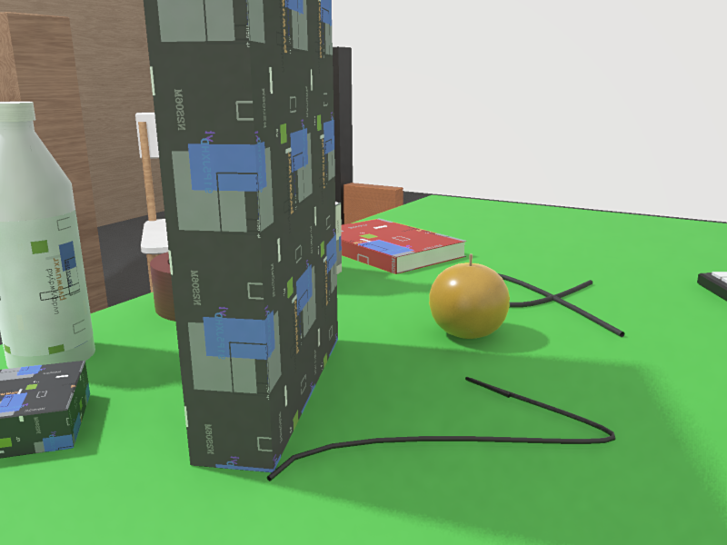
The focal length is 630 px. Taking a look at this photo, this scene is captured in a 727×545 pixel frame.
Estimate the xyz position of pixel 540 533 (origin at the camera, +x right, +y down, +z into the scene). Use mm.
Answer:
(89, 131, 316)

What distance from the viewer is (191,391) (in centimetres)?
35.8

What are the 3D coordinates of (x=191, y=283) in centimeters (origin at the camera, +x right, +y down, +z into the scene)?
(-9.3, 0.6, 33.8)

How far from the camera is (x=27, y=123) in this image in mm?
465

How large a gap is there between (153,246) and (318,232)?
166.0 cm

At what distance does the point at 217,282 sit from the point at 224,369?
5.1 centimetres

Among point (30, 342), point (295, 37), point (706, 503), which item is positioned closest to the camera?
point (706, 503)

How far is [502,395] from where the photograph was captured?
1.486ft

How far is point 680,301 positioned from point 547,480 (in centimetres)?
37.1

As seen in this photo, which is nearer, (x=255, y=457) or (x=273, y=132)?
(x=273, y=132)

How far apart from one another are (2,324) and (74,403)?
13.4 cm

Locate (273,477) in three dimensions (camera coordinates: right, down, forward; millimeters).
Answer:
(-52, 117, 359)

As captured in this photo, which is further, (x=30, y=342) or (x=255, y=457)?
(x=30, y=342)

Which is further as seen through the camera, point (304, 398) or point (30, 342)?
point (30, 342)

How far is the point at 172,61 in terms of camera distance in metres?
0.304

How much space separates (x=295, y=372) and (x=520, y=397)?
0.529ft

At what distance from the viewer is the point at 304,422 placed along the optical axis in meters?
0.420

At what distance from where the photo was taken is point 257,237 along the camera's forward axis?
324mm

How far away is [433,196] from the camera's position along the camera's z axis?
4.003 ft

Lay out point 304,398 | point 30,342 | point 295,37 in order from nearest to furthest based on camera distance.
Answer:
1. point 295,37
2. point 304,398
3. point 30,342

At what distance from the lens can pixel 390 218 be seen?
103.2 cm

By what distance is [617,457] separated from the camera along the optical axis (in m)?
0.379

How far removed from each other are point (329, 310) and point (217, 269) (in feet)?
0.610
